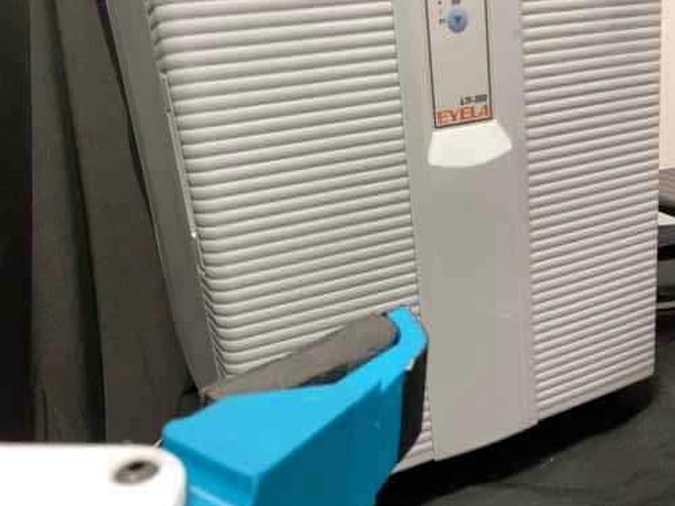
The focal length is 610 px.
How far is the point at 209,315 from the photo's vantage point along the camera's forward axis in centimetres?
32.7

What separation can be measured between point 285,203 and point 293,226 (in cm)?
1.3

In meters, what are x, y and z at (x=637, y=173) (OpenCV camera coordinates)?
(0.184, -0.049, 0.381)

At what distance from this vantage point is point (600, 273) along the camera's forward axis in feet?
1.26

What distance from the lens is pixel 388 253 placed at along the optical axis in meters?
0.33

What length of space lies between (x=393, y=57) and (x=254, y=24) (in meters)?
0.07

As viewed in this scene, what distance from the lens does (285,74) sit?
0.975ft

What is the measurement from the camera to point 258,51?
0.954ft

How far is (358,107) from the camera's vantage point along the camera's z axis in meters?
0.31

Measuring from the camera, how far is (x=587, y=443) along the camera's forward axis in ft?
1.36

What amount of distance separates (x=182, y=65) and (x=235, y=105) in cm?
3.0

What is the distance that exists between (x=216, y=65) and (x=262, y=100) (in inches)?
1.05

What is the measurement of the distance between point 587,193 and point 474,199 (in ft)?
0.26

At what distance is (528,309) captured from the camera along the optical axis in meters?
0.37

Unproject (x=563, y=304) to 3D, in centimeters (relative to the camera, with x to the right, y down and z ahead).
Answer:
(13.8, 3.1, 37.8)

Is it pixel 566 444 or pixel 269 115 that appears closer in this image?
pixel 269 115

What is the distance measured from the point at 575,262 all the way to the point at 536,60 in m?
0.12

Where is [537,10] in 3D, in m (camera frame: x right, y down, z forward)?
(0.109, -0.132, 0.336)

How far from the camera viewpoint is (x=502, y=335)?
367 millimetres
